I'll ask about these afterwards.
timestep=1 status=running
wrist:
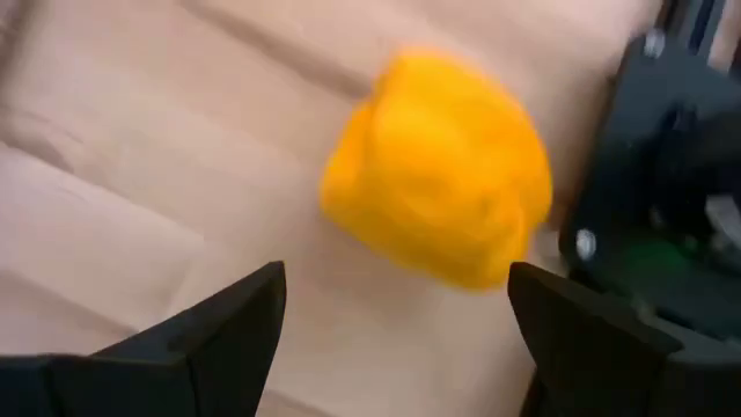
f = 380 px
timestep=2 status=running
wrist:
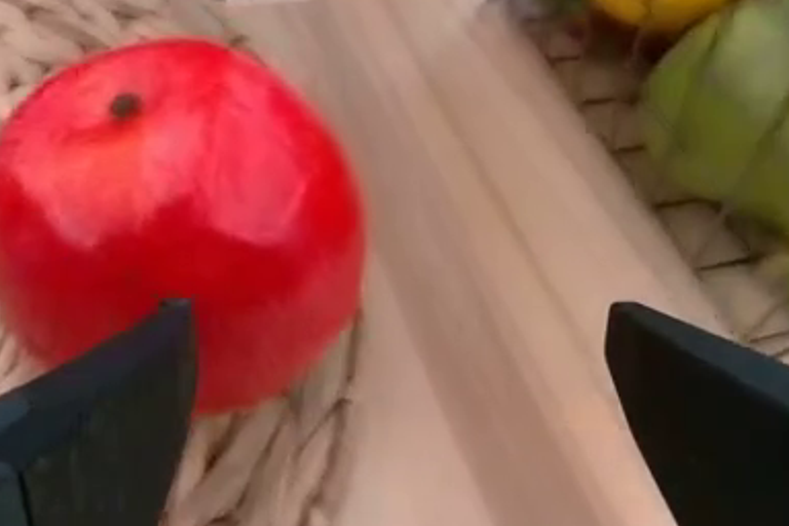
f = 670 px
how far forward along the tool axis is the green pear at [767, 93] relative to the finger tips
around 3.7 in
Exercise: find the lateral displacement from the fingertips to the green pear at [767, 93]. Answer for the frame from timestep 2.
4.3 in right
